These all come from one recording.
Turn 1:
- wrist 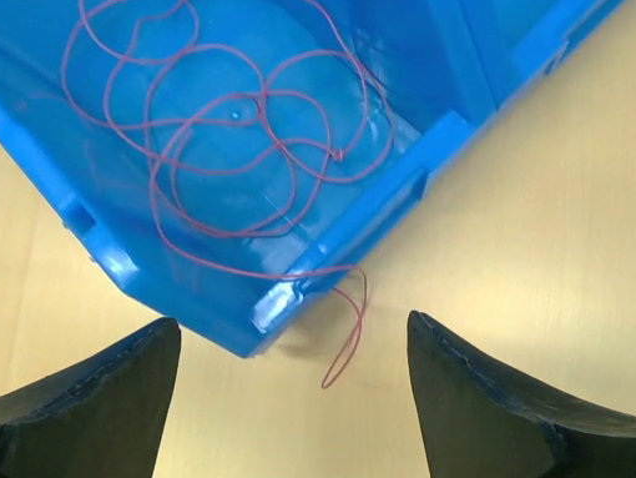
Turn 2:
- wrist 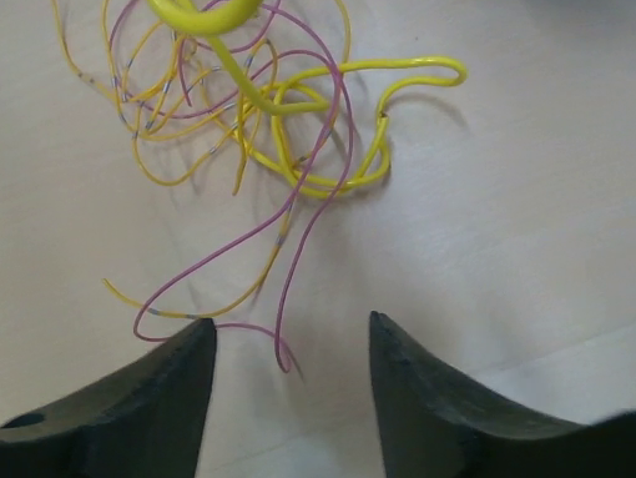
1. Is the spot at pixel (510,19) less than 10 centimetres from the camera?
No.
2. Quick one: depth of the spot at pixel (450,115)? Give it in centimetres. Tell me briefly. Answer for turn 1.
Its depth is about 21.2 centimetres.
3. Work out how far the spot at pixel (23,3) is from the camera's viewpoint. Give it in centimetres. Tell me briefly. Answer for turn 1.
Estimated at 26.4 centimetres.
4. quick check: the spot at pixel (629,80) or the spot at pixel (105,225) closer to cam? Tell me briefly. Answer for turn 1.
Going with the spot at pixel (105,225).
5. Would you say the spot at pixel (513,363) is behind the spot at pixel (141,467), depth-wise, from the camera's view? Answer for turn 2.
Yes.
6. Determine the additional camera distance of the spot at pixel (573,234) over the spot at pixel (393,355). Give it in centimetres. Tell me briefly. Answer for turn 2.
5.8 centimetres.
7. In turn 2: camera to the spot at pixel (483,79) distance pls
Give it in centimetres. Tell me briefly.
I'd estimate 17.6 centimetres.
